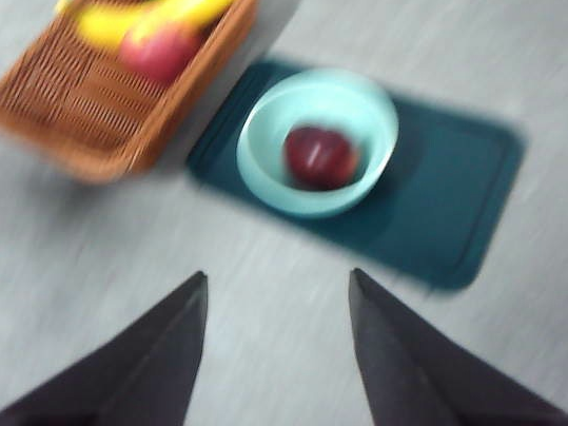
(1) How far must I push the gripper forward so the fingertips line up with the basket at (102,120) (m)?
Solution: 0.377 metres
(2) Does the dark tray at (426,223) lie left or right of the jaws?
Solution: right
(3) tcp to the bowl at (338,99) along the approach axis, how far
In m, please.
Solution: 0.291 metres
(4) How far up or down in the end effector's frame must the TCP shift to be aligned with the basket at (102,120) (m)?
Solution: down: 0.058 metres
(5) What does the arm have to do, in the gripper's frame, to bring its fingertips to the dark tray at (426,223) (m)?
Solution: right: 0.119 metres, down: 0.103 metres and forward: 0.233 metres
